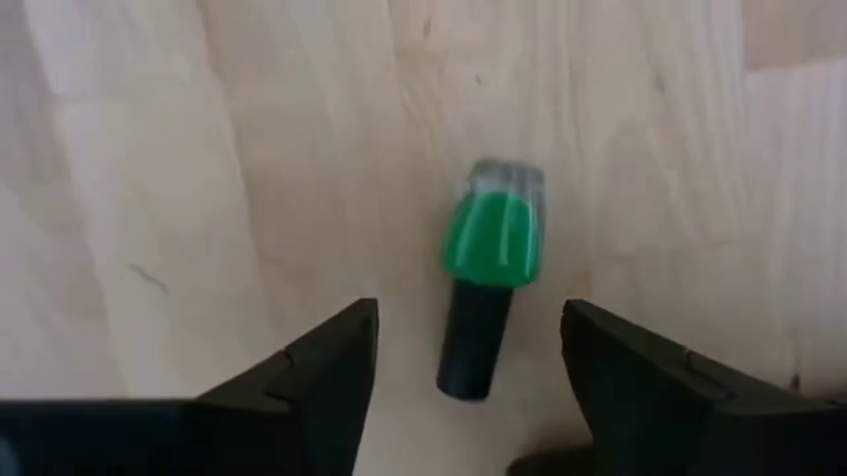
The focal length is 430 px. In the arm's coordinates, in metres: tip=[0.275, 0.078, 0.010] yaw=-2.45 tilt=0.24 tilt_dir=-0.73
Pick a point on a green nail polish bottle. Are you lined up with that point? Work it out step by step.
Green nail polish bottle: pixel (492, 243)
Going straight down, the gripper lands at: (467, 313)
Error right in the image ≈ 0.005 m
Error up in the image ≈ 0.018 m
Image right, in the arm's axes = (cos(yaw), sin(yaw)) = (cos(-2.45), sin(-2.45)) = (-0.770, -0.638)
Image up, in the arm's axes = (-sin(yaw), cos(yaw)) = (0.638, -0.770)
Move = error right · image right + error up · image up = 0.005 · (-0.770, -0.638) + 0.018 · (0.638, -0.770) = (0.008, -0.017) m
New position = tip + move = (0.275, 0.078) + (0.008, -0.017) = (0.283, 0.061) m
Length of the move = √(0.008² + (-0.017)²) = 0.019 m
Lined up (within 0.02 m)? 0.019 < 0.02, so yes
